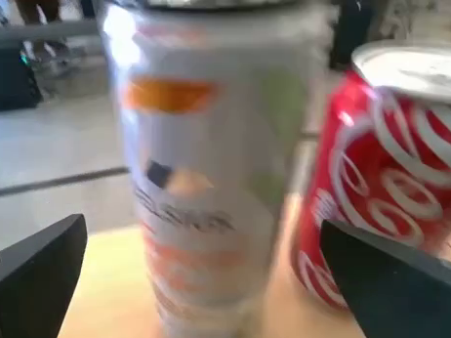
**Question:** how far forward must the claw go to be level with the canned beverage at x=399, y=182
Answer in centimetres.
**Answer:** 0.7 cm forward.

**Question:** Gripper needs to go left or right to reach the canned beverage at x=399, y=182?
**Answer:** The answer is right.

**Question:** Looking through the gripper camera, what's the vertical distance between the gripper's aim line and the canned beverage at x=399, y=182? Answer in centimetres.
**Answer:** Go 1.4 cm up.

